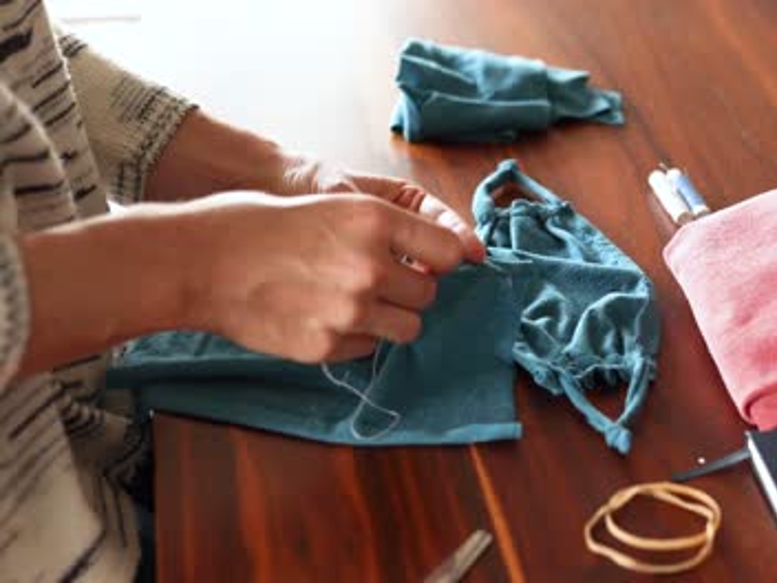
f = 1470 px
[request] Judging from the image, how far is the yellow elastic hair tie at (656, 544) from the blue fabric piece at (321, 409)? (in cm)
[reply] About 20.3 centimeters.
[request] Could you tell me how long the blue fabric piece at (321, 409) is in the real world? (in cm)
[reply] It's 22.6 centimeters long.
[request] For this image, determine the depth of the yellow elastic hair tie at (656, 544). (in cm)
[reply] Around 74.6 centimeters.
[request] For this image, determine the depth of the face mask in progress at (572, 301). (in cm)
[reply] Close to 87.6 centimeters.
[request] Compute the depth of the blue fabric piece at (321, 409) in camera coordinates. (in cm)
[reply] I'd estimate 81.6 centimeters.
